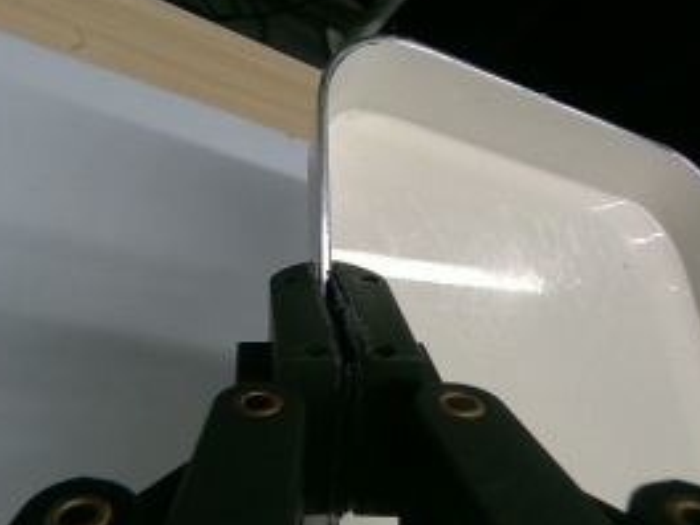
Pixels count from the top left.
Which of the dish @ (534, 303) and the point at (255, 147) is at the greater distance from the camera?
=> the point at (255, 147)
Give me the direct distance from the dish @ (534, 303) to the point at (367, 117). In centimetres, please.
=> 6.7 cm
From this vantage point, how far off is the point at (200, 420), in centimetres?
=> 18.0 cm
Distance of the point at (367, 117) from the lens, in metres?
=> 0.156 m
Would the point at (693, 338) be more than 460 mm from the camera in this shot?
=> no
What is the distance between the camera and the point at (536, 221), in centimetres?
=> 17.7 cm
